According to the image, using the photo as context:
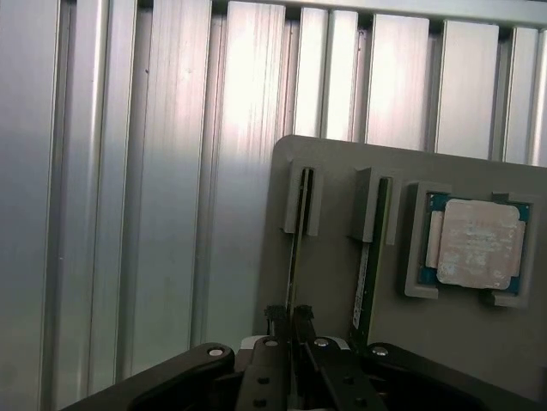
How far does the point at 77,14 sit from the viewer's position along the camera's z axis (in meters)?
0.18

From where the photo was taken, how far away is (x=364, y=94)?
0.19 m

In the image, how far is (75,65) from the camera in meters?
0.18

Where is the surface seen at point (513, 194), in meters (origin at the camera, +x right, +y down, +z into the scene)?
(0.124, -0.006, 0.172)

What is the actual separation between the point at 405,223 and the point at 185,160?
0.12 meters

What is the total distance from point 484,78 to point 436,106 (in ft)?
0.10

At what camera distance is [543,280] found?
182 millimetres

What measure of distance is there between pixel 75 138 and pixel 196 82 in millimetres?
71

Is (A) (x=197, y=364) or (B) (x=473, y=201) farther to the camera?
(B) (x=473, y=201)

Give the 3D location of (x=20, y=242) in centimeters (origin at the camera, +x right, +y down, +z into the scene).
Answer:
(-13.6, 2.0, 17.9)

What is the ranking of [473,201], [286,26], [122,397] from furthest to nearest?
[286,26] → [473,201] → [122,397]

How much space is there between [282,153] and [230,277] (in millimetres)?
72

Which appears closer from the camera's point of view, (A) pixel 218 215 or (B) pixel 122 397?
(B) pixel 122 397

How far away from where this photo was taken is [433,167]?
18.0 centimetres

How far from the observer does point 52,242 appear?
18.0 cm

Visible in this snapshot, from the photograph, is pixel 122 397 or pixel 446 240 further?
pixel 446 240

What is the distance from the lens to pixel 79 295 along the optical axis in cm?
18.1

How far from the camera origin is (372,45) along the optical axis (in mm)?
186

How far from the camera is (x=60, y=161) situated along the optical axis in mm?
180

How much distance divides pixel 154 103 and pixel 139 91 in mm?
11

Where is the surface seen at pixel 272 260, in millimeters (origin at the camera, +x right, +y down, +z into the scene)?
(0, 29, 179)

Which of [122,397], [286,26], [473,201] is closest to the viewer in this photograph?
[122,397]

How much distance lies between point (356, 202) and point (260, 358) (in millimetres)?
100
